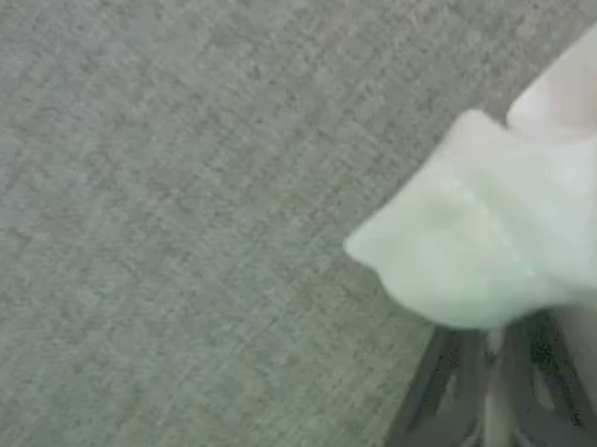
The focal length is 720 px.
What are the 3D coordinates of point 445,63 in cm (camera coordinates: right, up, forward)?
(2.0, 2.2, 9.7)

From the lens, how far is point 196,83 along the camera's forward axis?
10.7 cm

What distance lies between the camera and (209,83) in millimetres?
106

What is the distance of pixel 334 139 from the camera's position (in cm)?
10.1

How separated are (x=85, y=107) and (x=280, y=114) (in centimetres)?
2.8

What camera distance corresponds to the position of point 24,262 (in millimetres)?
114

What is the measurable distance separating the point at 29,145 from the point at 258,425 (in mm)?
51

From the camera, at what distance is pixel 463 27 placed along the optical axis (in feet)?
0.317

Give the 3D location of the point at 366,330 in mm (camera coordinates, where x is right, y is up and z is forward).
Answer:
(9, -15, 100)

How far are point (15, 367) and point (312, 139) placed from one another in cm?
5.5

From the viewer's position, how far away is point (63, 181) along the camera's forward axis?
0.367ft

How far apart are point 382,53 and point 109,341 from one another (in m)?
0.056

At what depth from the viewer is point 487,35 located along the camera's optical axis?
0.096 m

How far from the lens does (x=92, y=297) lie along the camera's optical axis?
4.36 inches

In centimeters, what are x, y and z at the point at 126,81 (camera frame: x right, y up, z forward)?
(-2.3, 2.0, 10.9)

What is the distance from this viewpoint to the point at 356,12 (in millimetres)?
101
